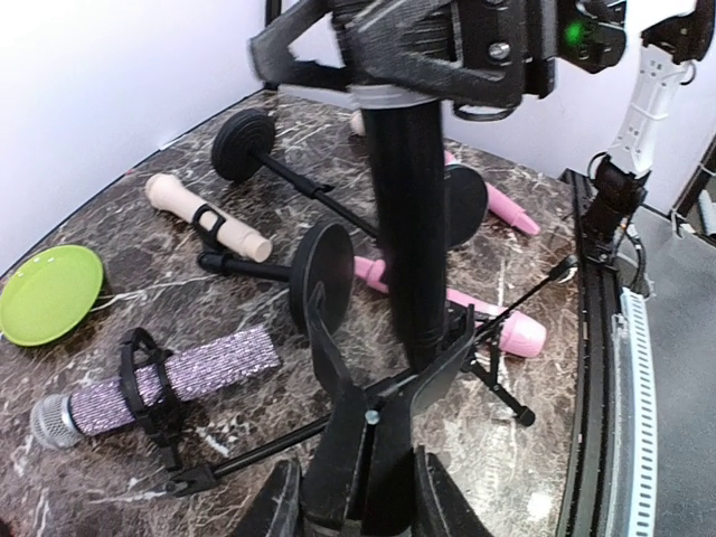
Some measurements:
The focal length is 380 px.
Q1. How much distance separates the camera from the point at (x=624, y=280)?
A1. 49.3 cm

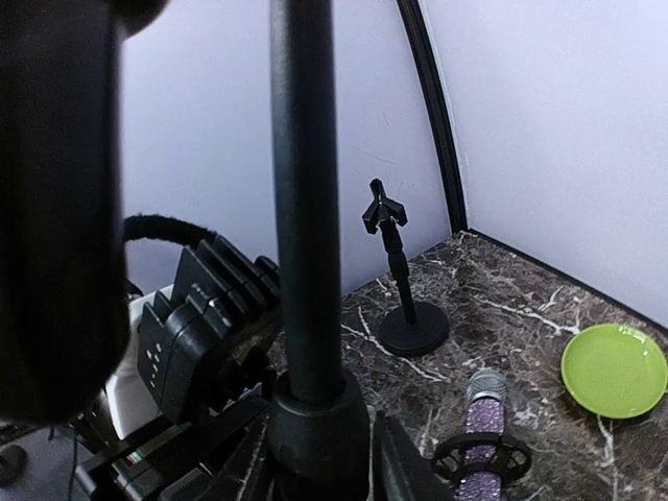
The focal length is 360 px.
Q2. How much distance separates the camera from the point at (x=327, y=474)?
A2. 7.1 cm

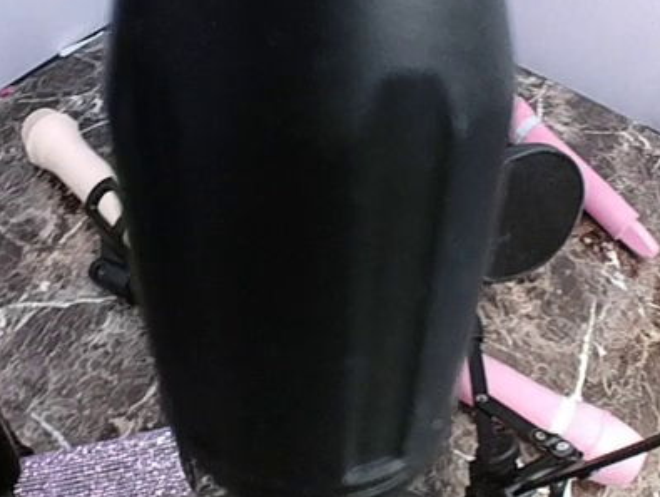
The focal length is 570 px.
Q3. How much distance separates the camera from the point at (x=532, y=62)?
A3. 72.7 cm

